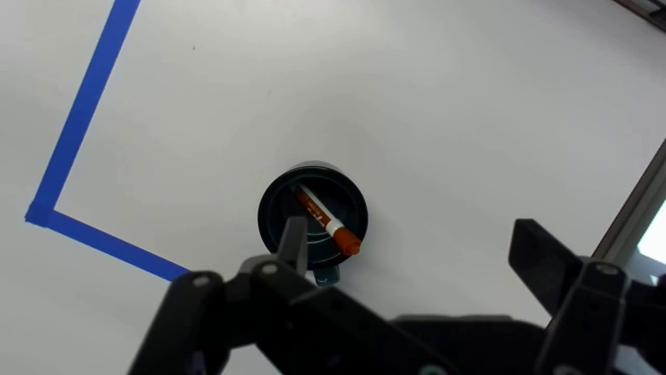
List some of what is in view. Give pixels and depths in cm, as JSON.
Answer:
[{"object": "marker", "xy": [328, 220], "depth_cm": 36.9}]

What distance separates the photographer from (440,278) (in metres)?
0.47

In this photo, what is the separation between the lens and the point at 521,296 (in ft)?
1.58

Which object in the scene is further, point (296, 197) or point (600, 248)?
point (600, 248)

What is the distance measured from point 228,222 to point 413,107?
253mm

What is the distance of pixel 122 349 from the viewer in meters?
0.47

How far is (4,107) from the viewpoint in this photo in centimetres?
42.0

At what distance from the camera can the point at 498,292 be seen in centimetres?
47.8

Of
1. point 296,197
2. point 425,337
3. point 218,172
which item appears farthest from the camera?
point 218,172

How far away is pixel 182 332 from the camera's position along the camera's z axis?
88 mm

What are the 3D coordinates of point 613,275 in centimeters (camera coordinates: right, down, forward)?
(8.2, 2.5, 11.2)

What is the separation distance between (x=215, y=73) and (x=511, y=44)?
12.92 inches

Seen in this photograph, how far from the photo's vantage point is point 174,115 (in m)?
0.43

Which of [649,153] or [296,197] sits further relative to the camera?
[649,153]

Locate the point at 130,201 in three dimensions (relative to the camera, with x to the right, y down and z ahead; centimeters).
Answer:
(-23.6, 1.4, 43.9)

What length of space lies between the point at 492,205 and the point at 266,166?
271 millimetres

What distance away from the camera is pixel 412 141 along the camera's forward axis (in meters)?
0.44

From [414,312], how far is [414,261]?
68 mm
